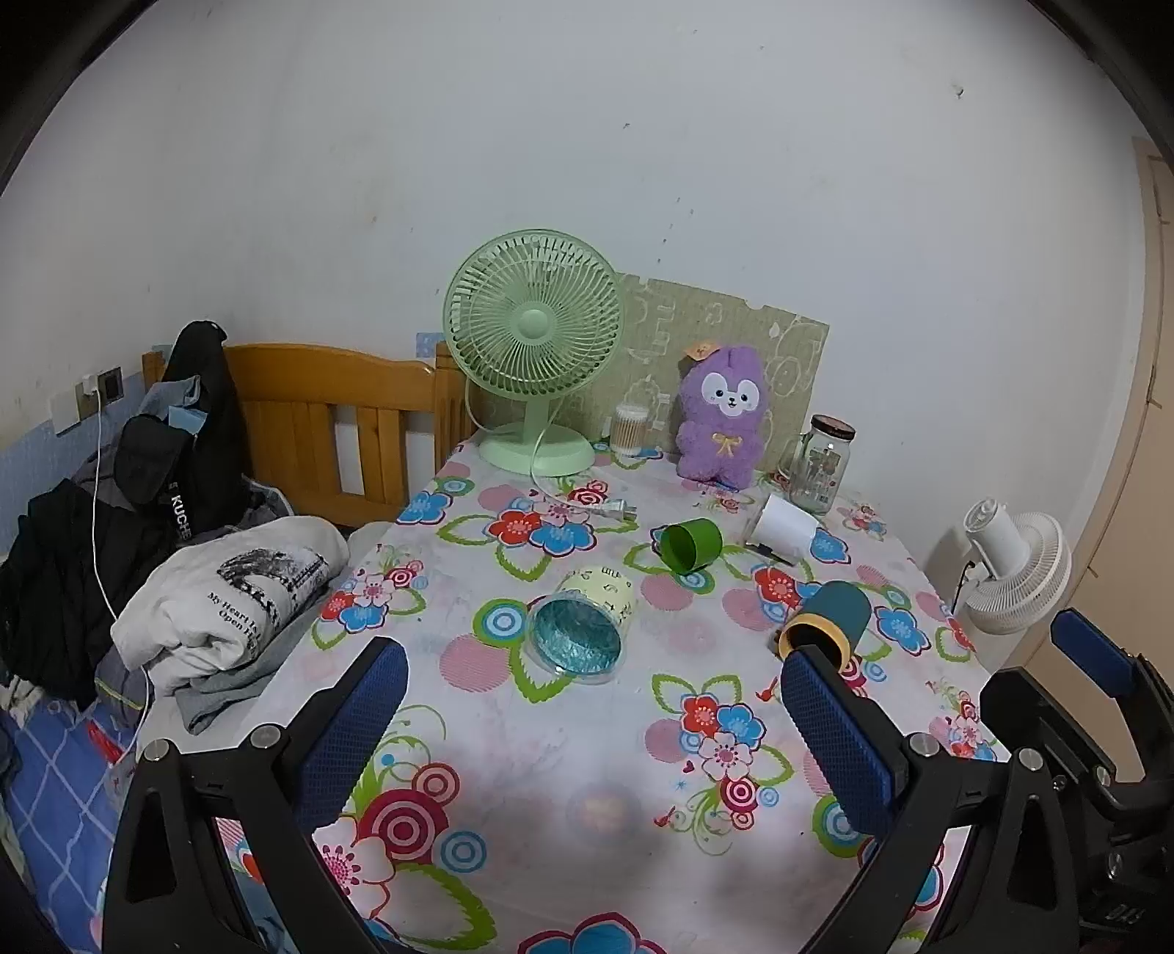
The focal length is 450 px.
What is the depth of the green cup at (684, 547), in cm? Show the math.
Physical size ≈ 7.0 cm
Edges: (660, 554), (721, 538)
Size in pixels = √((721 − 660)² + (554 − 538)²) = 63 px
Depth = focal length × physical size / size in pixels = 450 × 7.0 / 63 = 50.0 cm
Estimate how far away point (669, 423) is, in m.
0.750
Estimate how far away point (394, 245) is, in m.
0.619
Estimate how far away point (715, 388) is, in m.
0.644
